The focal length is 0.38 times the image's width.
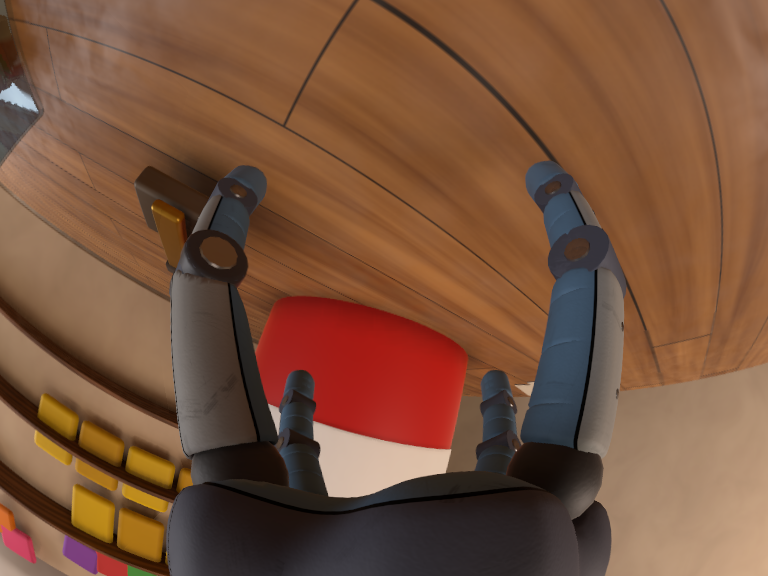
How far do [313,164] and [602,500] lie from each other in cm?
218.8

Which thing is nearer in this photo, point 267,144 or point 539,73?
point 539,73

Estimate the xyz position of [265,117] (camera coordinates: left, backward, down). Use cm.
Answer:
(6.8, -13.6, -9.8)

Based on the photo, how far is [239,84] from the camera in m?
0.116

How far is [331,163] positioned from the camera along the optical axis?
0.162 meters

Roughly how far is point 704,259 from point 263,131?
0.318 m

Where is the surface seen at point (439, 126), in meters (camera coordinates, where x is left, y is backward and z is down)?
(-0.027, -0.123, -0.078)

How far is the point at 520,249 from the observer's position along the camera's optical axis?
18.6 cm

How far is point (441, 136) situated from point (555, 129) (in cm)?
5.6

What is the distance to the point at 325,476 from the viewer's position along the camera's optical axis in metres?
0.263

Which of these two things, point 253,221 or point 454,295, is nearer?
point 253,221

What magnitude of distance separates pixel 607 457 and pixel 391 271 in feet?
6.665

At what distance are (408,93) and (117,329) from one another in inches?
51.02

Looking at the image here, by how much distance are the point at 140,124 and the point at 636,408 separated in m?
2.269

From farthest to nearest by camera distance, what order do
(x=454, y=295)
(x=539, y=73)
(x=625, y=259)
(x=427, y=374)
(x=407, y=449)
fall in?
1. (x=427, y=374)
2. (x=407, y=449)
3. (x=454, y=295)
4. (x=625, y=259)
5. (x=539, y=73)

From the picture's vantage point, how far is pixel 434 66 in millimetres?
95

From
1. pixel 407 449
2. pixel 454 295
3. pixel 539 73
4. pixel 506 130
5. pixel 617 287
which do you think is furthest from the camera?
pixel 407 449

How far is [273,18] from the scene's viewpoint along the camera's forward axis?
0.268ft

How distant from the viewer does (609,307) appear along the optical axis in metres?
0.046

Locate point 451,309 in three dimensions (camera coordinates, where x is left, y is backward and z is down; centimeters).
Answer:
(-7.2, -30.2, 2.3)

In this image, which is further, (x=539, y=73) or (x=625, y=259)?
(x=625, y=259)

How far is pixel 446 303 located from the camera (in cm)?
29.2

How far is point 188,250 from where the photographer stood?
0.056 m
